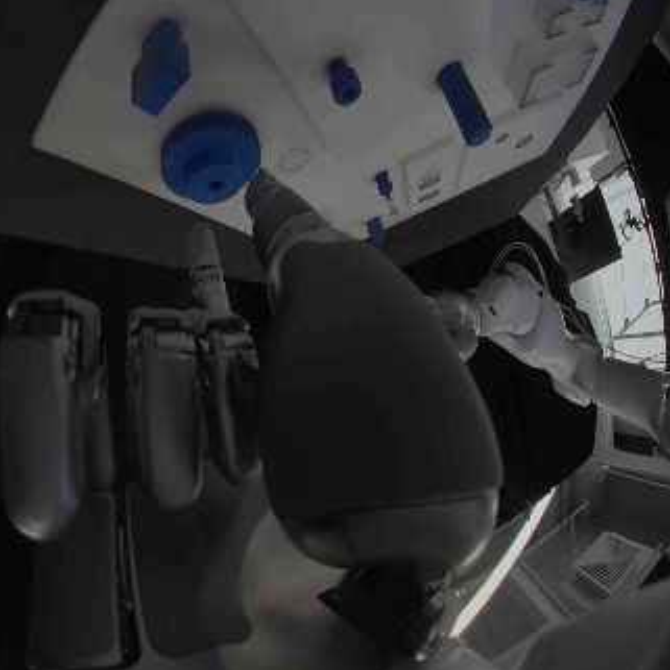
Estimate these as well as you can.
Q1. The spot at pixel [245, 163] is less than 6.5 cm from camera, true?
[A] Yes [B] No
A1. [B] No

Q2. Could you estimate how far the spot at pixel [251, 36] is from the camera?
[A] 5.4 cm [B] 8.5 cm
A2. [B] 8.5 cm

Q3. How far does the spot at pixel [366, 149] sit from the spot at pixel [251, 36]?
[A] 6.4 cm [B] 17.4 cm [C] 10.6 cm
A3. [C] 10.6 cm

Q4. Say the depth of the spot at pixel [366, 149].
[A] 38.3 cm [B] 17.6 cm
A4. [B] 17.6 cm

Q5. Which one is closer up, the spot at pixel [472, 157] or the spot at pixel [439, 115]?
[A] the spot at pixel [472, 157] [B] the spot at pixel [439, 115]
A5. [B] the spot at pixel [439, 115]

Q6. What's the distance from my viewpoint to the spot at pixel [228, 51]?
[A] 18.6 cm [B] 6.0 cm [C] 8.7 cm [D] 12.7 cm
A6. [C] 8.7 cm

